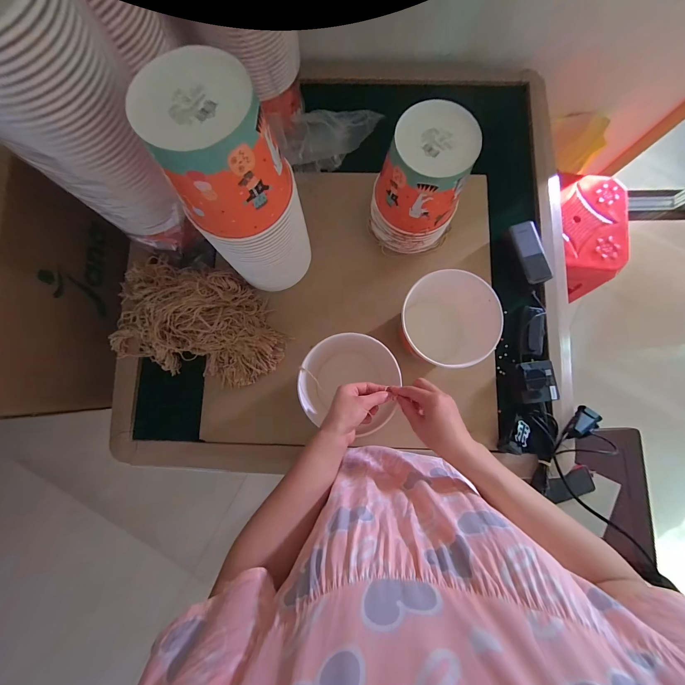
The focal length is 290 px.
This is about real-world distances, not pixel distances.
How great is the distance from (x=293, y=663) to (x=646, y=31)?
159.2 cm

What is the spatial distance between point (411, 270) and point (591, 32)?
1047 mm

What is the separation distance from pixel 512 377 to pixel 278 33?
0.74m

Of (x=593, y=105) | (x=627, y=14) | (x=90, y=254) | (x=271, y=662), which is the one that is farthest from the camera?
(x=593, y=105)

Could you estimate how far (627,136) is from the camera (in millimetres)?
1005

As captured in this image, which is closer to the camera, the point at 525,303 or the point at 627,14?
the point at 525,303

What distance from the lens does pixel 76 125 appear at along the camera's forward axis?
298mm

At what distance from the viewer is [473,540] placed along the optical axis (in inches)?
10.67

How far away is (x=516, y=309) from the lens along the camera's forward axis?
610mm

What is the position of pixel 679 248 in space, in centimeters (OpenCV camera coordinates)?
(175.6, -49.1, 152.3)

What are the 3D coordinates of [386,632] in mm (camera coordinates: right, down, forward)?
(30, 200, 201)

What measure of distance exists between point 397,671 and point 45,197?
856 millimetres

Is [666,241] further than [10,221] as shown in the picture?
Yes

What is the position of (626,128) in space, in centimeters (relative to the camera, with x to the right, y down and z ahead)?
(96.7, -72.7, 99.6)

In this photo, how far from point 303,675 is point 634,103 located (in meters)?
1.59

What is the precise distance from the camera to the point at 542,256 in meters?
0.59

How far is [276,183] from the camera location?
1.223 feet

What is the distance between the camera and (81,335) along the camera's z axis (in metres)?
0.64

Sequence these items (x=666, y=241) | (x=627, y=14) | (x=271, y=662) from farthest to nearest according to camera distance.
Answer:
1. (x=666, y=241)
2. (x=627, y=14)
3. (x=271, y=662)

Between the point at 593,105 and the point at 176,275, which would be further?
the point at 593,105

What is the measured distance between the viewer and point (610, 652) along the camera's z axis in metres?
0.19

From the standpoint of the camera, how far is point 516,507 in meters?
0.34

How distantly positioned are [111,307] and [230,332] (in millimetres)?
405
